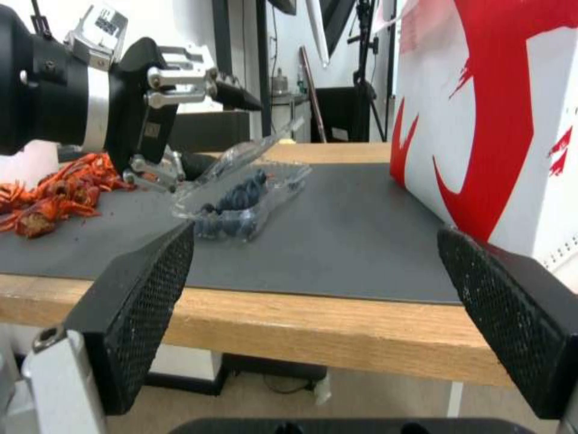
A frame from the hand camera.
Prompt: Depth reading at the spot at <348, 231>?
Response: 31.9cm

Prompt: How much is the distance from the spot at <65, 88> to the spot at <350, 110>?
Response: 253.0cm

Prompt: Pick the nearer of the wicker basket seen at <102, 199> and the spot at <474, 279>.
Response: This image doesn't seem to have a wicker basket in it.

